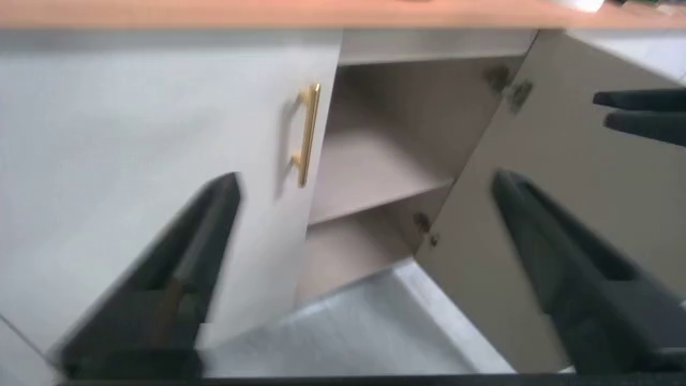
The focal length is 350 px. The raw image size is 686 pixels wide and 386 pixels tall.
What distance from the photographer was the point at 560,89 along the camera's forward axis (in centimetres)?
55.0

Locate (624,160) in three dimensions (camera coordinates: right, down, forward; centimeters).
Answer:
(40.9, -5.4, 50.2)

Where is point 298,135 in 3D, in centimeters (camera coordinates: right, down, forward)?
(-5.4, -7.7, 43.3)

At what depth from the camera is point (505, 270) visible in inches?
28.38

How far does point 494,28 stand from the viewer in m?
0.471

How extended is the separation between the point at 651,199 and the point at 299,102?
0.505 m

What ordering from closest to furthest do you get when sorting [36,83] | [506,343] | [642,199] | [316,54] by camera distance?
[36,83] → [316,54] → [642,199] → [506,343]

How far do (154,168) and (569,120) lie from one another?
59.2cm

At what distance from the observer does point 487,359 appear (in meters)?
0.957

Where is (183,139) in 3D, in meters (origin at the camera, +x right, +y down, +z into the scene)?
(-0.158, -0.058, 0.347)

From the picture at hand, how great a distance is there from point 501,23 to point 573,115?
0.673 feet

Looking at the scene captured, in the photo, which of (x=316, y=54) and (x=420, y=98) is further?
(x=420, y=98)

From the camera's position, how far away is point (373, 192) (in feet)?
2.294

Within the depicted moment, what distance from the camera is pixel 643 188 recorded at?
491 millimetres

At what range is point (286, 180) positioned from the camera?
0.483 meters

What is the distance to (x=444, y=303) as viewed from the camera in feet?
3.361

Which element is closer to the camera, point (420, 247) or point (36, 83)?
point (36, 83)

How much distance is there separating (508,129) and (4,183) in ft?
2.261

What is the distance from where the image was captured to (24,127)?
26.5cm

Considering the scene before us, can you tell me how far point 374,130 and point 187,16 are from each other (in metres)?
0.635

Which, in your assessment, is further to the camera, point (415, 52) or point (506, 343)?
point (506, 343)

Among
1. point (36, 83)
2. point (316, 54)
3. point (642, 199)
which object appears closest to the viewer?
point (36, 83)

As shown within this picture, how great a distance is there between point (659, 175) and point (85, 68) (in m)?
0.666
